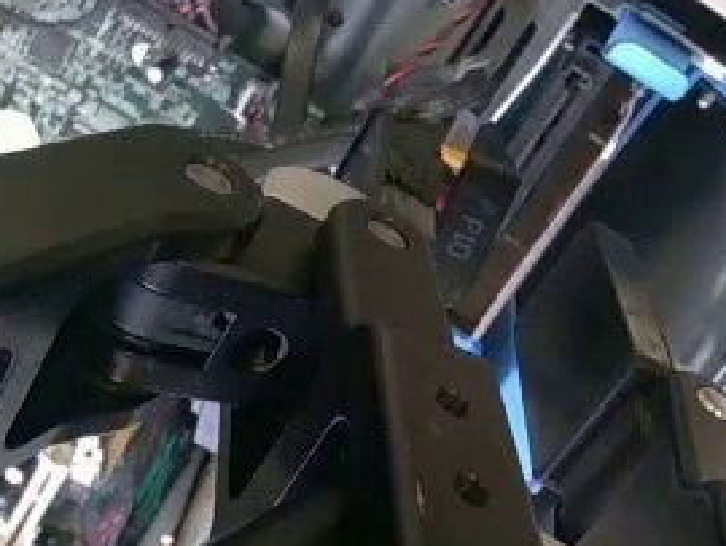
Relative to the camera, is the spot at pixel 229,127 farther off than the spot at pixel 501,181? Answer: Yes.
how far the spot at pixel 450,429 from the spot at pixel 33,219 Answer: 0.039 m.
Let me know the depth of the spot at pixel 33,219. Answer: 0.093 m.
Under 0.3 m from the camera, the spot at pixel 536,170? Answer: Yes.
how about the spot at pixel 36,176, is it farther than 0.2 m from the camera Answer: No.
